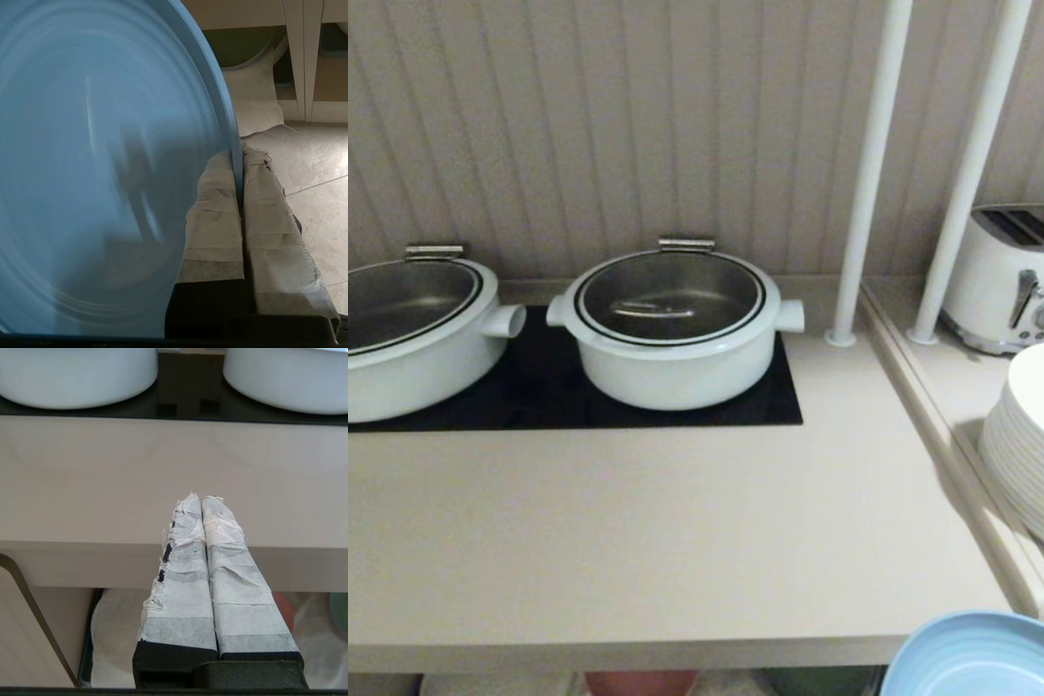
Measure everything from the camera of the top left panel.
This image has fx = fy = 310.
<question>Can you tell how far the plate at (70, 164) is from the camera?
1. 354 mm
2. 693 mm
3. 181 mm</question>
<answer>3.</answer>
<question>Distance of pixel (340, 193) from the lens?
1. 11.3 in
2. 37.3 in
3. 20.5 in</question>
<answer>2.</answer>
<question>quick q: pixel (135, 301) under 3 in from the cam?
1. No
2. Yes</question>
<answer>1.</answer>
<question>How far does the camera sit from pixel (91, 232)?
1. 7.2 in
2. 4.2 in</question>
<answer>1.</answer>
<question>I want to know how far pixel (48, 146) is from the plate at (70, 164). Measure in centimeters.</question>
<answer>1.6 cm.</answer>
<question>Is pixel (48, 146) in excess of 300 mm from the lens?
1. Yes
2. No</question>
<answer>2.</answer>
